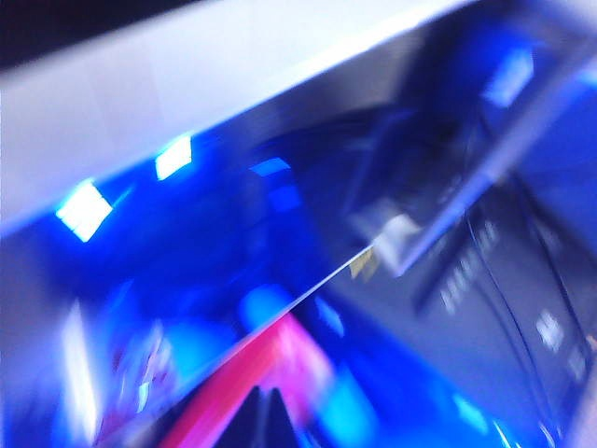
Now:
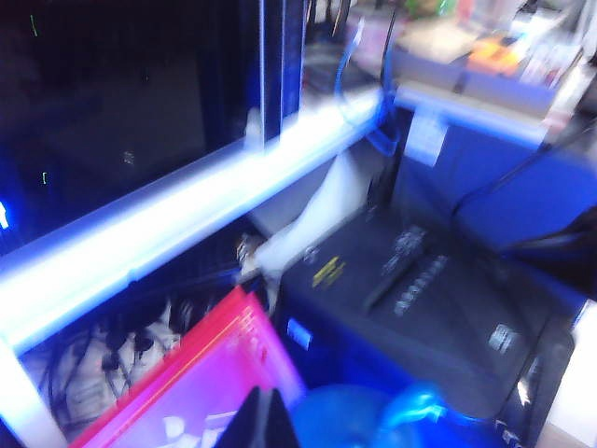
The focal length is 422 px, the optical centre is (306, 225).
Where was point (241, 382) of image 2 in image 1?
hidden
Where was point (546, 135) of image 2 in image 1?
out of view
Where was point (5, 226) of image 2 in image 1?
out of view
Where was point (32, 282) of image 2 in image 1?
out of view
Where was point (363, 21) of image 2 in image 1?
out of view
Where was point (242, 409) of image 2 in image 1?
on the gripper
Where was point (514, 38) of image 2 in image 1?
out of view
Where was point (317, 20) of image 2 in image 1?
out of view
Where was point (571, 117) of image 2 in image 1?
out of view
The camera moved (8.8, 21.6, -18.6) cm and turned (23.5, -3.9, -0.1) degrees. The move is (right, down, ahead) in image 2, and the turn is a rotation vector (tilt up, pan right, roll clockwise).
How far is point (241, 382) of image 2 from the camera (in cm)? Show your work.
Same point in image 1: hidden, so can't triangulate
Depth by eye ≈ 61.5 cm
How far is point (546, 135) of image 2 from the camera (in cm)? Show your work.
Same point in image 1: out of view, so can't triangulate
Depth by eye ≈ 67.5 cm
